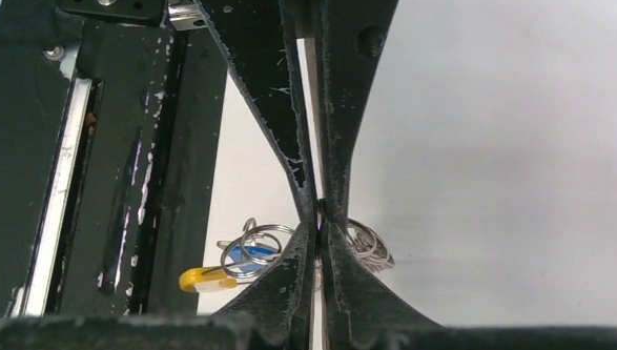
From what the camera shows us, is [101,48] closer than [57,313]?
No

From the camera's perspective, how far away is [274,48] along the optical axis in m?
0.112

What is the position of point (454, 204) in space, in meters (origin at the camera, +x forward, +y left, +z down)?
(0.315, -0.103, 0.021)

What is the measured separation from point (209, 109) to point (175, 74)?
0.119 feet

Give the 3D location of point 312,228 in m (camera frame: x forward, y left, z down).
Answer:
(0.137, -0.001, 0.016)

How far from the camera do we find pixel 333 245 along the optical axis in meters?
0.119

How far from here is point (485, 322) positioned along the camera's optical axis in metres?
0.295

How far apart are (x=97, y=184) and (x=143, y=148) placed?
36 millimetres

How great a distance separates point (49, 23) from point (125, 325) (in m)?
0.345

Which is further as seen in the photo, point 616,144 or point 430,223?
point 616,144

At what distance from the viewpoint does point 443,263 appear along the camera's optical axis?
0.303 metres

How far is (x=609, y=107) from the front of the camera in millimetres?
348

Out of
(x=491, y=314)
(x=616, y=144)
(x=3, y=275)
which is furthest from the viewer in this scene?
(x=616, y=144)

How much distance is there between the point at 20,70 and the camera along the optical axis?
0.305m

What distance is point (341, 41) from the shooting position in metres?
0.112

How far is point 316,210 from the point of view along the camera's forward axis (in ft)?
0.504

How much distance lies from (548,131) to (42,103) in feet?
1.177

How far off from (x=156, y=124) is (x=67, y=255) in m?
0.099

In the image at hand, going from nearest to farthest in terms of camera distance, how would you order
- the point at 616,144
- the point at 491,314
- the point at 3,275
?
the point at 3,275, the point at 491,314, the point at 616,144

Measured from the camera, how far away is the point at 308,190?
14.6cm

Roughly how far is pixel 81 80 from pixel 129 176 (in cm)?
7.5

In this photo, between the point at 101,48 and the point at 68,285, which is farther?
the point at 101,48

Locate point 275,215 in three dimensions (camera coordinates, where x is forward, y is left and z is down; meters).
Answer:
(0.301, 0.021, 0.027)
